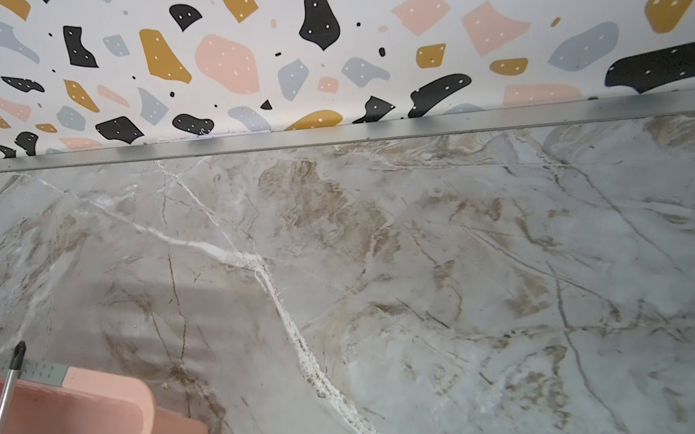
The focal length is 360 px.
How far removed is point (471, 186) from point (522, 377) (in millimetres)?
130

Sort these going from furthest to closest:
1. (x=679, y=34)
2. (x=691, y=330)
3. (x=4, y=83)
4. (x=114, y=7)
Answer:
(x=4, y=83)
(x=679, y=34)
(x=114, y=7)
(x=691, y=330)

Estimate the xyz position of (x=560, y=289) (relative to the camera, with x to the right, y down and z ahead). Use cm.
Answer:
(12.9, 4.4, 24.8)

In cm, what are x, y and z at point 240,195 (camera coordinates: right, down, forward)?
(-10.0, -1.8, 31.8)

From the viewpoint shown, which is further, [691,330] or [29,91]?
[29,91]

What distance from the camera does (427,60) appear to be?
32.0 centimetres

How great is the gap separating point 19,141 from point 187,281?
0.35m

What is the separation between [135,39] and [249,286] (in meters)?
0.23

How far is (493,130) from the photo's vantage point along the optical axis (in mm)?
325

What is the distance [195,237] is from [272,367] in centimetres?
13.5

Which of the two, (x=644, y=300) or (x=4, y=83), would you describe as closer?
(x=644, y=300)

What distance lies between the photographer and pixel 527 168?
0.973 feet

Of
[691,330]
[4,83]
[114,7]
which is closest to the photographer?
[691,330]

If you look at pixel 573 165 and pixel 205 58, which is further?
pixel 205 58

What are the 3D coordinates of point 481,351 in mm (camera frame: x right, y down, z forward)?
(80, 79, 233)

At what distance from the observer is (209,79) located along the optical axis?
334 mm

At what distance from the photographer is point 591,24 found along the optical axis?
0.979 feet

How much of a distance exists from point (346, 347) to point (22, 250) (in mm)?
358

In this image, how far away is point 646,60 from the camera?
1.053 ft

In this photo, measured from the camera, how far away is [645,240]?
0.852 feet

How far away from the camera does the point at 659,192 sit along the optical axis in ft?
0.90

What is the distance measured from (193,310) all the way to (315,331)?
0.10 meters

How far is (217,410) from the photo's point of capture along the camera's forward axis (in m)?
0.23
